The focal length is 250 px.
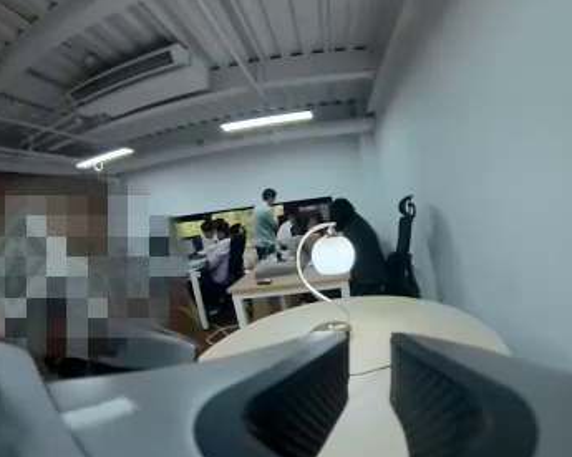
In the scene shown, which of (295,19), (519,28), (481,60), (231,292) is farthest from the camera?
(295,19)

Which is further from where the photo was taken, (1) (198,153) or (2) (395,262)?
(1) (198,153)

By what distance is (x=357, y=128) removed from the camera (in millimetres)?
3680

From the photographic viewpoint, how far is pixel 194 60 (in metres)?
2.344

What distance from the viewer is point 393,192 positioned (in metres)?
2.907

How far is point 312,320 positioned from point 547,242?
0.976m

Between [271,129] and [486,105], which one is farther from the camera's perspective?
[271,129]

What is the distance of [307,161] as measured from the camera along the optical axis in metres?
4.374

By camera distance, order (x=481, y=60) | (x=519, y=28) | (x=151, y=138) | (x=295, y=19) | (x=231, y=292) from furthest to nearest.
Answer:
1. (x=151, y=138)
2. (x=295, y=19)
3. (x=231, y=292)
4. (x=481, y=60)
5. (x=519, y=28)

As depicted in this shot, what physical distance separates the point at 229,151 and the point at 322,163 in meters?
1.734

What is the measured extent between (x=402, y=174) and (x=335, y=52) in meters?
1.656

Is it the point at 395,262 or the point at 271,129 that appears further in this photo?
the point at 271,129

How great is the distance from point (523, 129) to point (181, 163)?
17.167ft

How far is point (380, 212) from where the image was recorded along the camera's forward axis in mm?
3996

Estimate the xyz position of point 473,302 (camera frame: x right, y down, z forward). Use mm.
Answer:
(1074, 468, 1170)

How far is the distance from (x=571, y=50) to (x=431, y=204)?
1.469 meters

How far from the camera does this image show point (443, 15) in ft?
3.198

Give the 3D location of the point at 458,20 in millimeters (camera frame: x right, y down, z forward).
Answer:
(827, -1126, 850)

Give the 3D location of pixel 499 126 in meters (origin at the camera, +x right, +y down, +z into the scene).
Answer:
(0.880, -0.443, 0.746)

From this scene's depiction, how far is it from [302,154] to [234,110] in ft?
4.529

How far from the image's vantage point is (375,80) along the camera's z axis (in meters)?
2.482

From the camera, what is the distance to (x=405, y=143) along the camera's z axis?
7.062 ft

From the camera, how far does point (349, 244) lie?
78.7 centimetres
